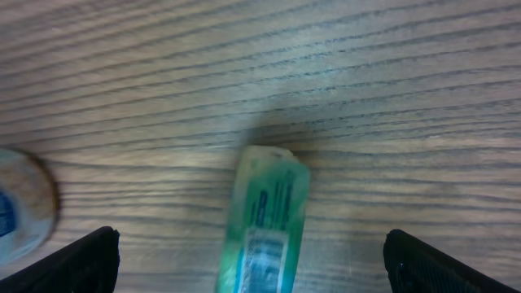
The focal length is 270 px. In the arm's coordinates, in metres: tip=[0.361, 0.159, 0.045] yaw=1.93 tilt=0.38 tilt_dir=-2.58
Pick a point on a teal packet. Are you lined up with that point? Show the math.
Teal packet: at (259, 259)
Spot straight below the gripper: (258, 239)
Error right in the picture ≈ 0.000 m
Error up in the picture ≈ -0.008 m
Picture right, in the arm's axes = (cos(yaw), sin(yaw)) = (cos(1.93), sin(1.93)) = (-0.352, 0.936)
Picture up, in the arm's axes = (-sin(yaw), cos(yaw)) = (-0.936, -0.352)
Move = error right × picture right + error up × picture up = 0.000 × (-0.352, 0.936) + (-0.008) × (-0.936, -0.352) = (0.007, 0.003) m
Target = tip + move = (0.361, 0.159) + (0.007, 0.003) = (0.368, 0.162) m
Length of the move = √(0.007² + 0.003²) = 0.008 m
Lined up (within 0.02 m)? 0.008 < 0.02, so yes
